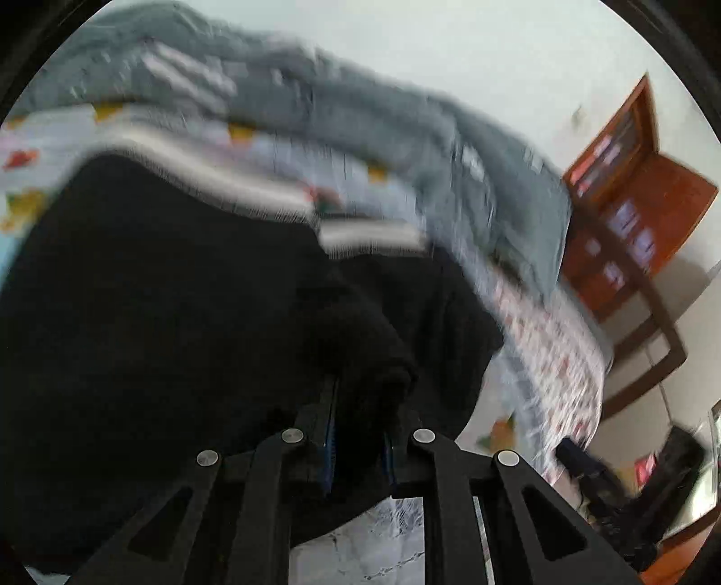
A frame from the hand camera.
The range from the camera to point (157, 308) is 4.6 in.
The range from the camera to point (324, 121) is 14.0 in.
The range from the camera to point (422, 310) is 9.1 in.
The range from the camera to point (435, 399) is 7.6 in.
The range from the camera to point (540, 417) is 12.0 in.
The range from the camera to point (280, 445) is 2.6 in.
